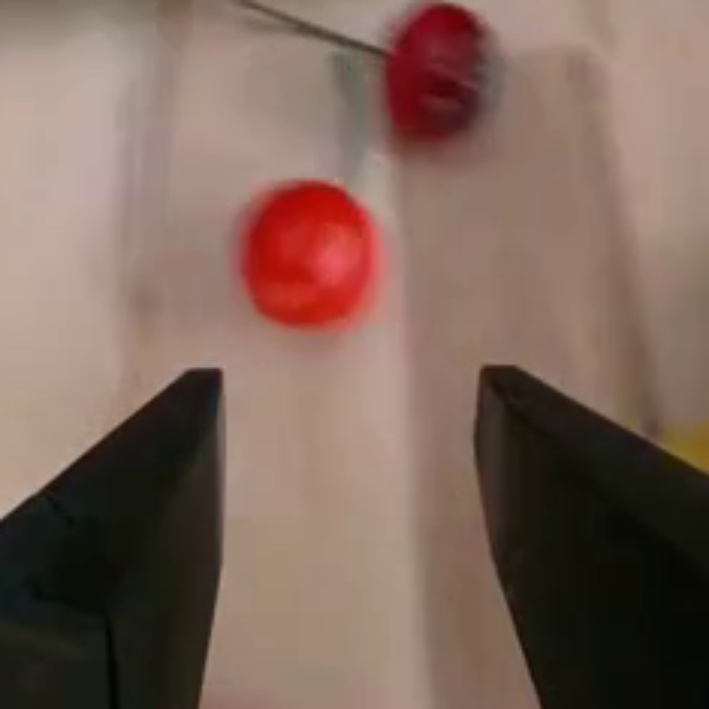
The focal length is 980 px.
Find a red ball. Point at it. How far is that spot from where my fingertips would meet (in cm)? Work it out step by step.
Where the fingertips would meet: pixel (364, 409), depth ≈ 10.9 cm
Red ball: pixel (312, 254), depth ≈ 16.3 cm
Ahead = object depth - fingertip depth = 16.3 - 10.9 = 5.4 cm
Right of the fingertips ≈ -0.3 cm
Down from the fingertips ≈ -1.6 cm
Straight-line distance = √(ahead² + right² + down²) = √(5.4² + (-0.3)² + (-1.6)²) = 5.6 cm
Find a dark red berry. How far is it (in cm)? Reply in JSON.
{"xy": [435, 64], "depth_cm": 16.6}
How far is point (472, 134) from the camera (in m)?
0.180
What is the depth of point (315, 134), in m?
0.183
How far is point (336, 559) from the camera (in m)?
0.165
